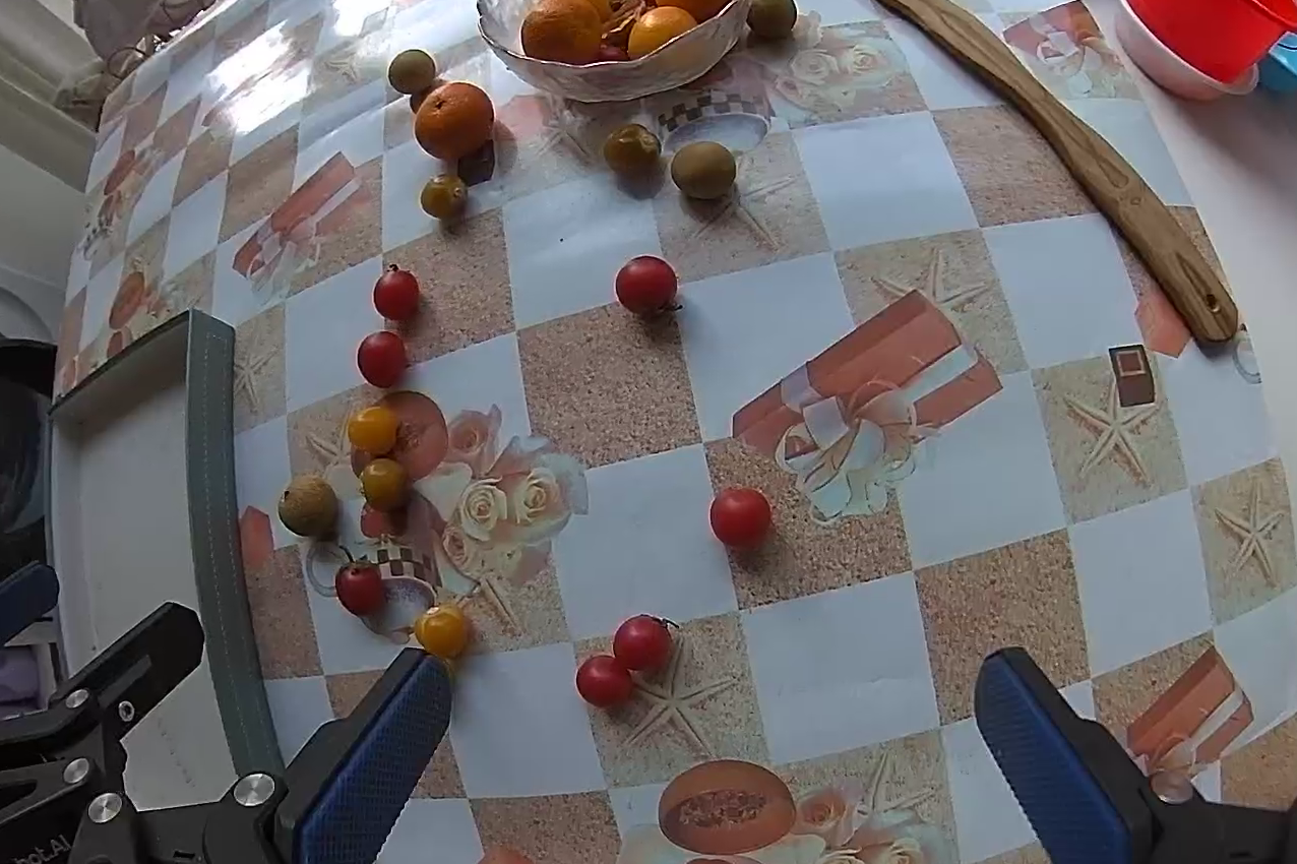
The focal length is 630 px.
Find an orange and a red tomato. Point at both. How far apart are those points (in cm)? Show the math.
Orange: pixel (655, 27), depth ≈ 21.6 cm
Red tomato: pixel (739, 513), depth ≈ 21.2 cm
Offset across the image ≈ 20.6 cm
Depth offset = 21.6 - 21.2 = 0.4 cm
Distance = √(offset across the image² + depth offset²) = √(20.6² + 0.4²) = 20.6 cm
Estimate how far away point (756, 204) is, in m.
0.239
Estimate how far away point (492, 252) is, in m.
0.249
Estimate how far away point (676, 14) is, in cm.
21.6
